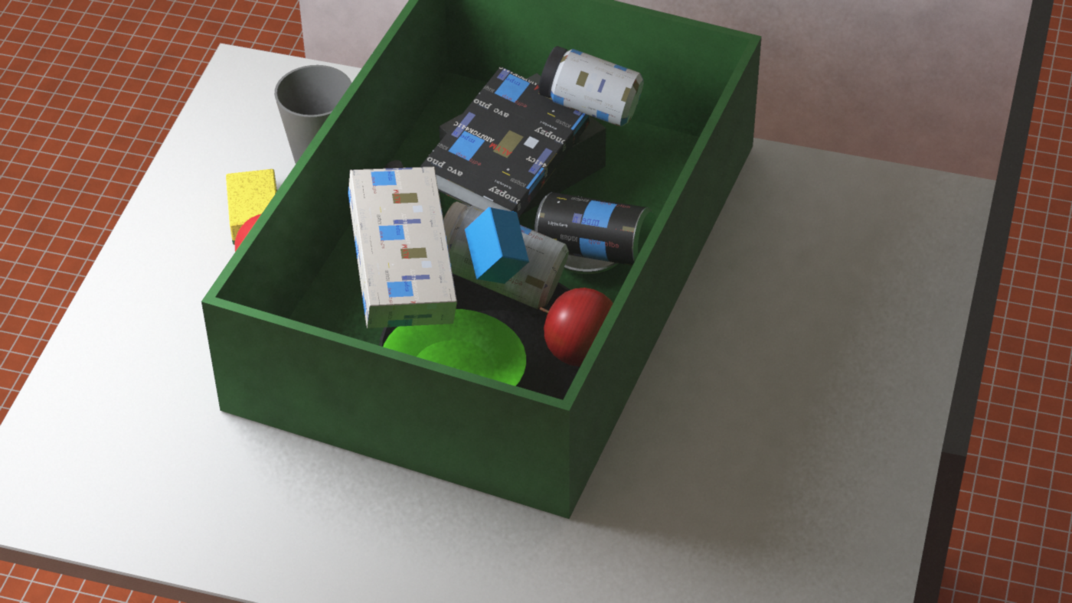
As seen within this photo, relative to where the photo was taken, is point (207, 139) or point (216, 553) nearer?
point (216, 553)

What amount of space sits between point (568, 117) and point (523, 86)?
68mm

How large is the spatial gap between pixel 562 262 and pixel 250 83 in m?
0.569

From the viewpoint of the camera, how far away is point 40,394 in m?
2.435

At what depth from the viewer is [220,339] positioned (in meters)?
2.323

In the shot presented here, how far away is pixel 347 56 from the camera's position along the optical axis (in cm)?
318.6

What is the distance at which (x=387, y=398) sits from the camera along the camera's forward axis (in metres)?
2.283

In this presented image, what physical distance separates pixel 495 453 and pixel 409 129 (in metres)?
0.568

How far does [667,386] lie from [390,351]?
1.137 feet

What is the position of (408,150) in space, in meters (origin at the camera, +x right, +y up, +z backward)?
(-0.151, 0.180, -2.686)

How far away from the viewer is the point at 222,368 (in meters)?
2.357

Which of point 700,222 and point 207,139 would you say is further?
point 207,139

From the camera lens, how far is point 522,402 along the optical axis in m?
2.203

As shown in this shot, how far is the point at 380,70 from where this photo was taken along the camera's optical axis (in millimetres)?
2563

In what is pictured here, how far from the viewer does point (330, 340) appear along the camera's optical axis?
2252 millimetres

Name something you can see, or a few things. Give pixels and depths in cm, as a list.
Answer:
- book [504,145]: 254.2 cm
- can [595,226]: 246.8 cm

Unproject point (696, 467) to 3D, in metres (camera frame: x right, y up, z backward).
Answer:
(0.167, -0.173, -2.356)

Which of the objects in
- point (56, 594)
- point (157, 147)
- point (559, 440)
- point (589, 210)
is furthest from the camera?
point (157, 147)
